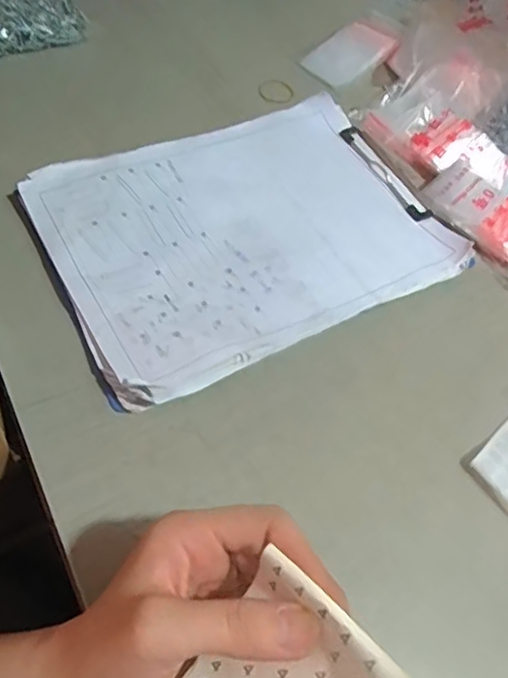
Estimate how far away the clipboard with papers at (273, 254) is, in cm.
47.4
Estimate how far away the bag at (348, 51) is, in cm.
61.7
